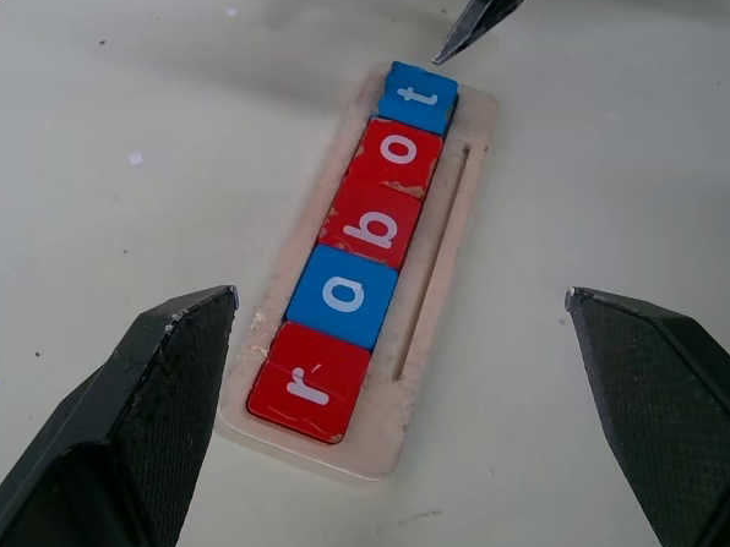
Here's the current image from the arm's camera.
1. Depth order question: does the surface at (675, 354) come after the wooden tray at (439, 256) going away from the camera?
no
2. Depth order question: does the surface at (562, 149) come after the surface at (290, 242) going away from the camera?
yes
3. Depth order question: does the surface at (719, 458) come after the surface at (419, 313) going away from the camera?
no
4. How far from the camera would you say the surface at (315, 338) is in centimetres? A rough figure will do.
approx. 16 cm
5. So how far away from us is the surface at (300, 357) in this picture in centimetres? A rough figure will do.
approx. 15 cm
